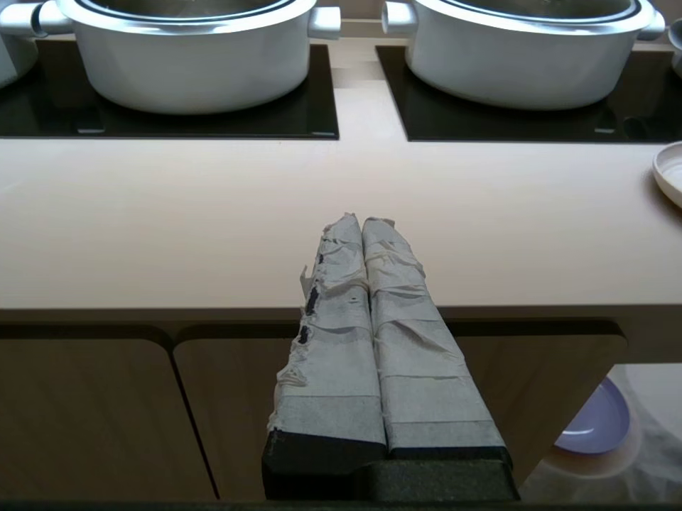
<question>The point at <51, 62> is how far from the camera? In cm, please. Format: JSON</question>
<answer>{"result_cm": 71.9}</answer>
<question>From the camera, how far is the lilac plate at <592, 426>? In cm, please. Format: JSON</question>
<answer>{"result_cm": 74.8}</answer>
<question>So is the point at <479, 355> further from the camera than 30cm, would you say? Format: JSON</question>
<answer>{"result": true}</answer>
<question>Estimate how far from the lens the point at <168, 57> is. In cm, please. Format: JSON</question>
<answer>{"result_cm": 52.7}</answer>
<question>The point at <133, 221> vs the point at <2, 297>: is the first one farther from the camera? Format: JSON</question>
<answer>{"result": true}</answer>
